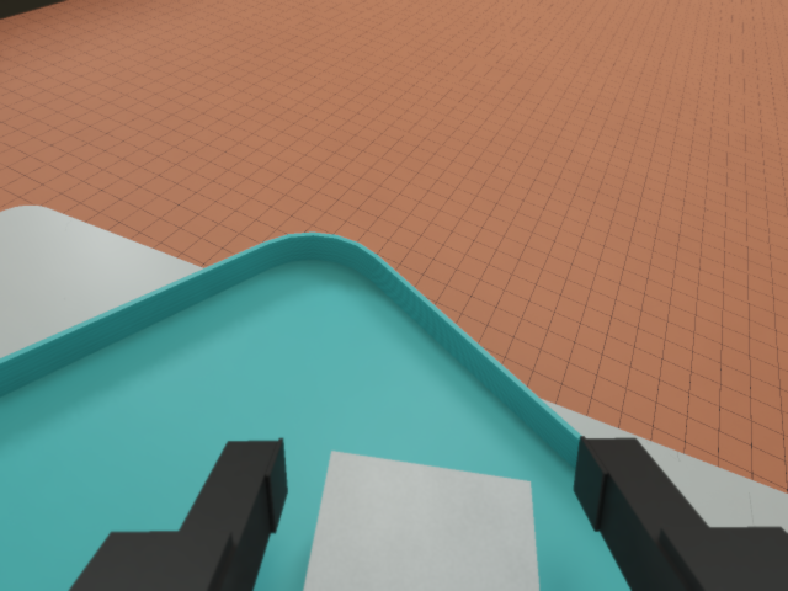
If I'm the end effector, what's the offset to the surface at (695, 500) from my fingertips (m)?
Right by 0.101m, then down by 0.043m, then forward by 0.037m.
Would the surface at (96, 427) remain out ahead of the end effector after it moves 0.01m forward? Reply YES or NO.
YES.
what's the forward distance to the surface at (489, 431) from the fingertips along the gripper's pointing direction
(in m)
Approximately 0.049m.
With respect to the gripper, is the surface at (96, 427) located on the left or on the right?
Left.
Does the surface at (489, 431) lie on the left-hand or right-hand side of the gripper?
Right.
